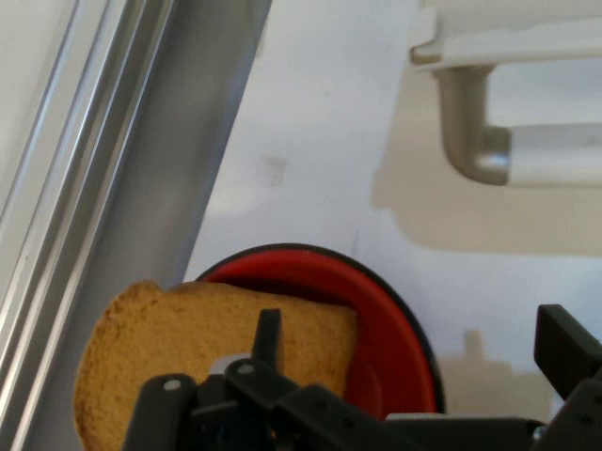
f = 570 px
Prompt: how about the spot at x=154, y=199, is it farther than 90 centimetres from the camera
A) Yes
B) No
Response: B

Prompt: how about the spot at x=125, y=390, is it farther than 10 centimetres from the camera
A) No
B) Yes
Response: B

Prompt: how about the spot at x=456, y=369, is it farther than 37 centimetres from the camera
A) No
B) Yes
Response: A

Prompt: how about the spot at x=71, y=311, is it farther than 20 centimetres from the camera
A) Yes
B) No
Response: A

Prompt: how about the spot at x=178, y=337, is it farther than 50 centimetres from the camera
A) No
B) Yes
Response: A

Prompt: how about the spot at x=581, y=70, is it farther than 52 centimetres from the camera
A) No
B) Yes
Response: A

